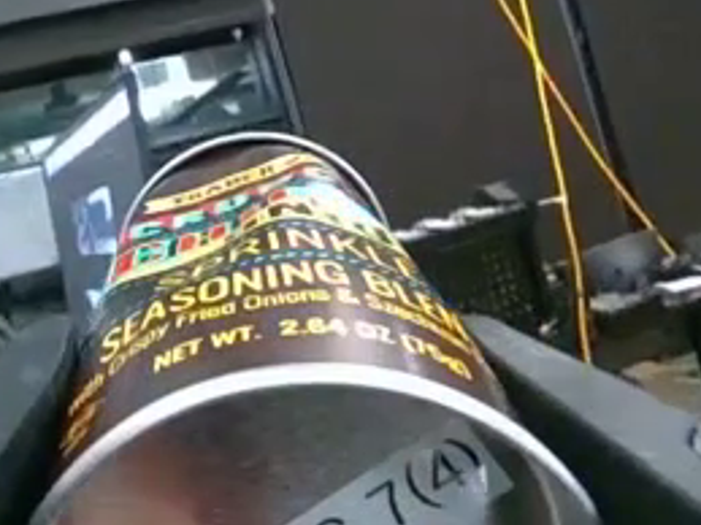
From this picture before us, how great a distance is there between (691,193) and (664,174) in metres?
0.142

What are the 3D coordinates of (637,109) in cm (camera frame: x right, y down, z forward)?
(108.9, -60.1, 360.3)

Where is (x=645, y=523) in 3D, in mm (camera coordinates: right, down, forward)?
(23, 20, 75)

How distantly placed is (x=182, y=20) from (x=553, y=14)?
141.8cm

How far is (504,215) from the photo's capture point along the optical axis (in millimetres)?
2428

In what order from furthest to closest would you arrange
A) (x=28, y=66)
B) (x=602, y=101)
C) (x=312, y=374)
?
(x=602, y=101), (x=28, y=66), (x=312, y=374)

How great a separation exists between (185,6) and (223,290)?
10.342 ft

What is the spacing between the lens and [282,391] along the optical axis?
75 mm

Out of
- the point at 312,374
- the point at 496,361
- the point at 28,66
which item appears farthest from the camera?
the point at 28,66

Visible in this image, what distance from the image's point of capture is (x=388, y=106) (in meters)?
3.162

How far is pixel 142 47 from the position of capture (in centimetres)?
302.1

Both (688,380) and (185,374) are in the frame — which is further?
(688,380)

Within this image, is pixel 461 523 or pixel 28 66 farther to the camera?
pixel 28 66

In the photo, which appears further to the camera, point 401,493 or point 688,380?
point 688,380

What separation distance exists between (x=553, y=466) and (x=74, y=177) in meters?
1.024

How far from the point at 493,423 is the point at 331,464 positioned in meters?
0.016

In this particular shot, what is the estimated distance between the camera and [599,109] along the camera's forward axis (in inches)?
139.05

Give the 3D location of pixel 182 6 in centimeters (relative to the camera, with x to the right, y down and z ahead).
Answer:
(-60.0, -91.5, 304.5)

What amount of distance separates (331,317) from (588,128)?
358.2 cm

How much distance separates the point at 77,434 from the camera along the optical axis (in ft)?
0.257

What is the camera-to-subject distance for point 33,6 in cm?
288.3

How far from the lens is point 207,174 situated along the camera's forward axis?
0.118 meters

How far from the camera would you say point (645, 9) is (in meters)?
3.605
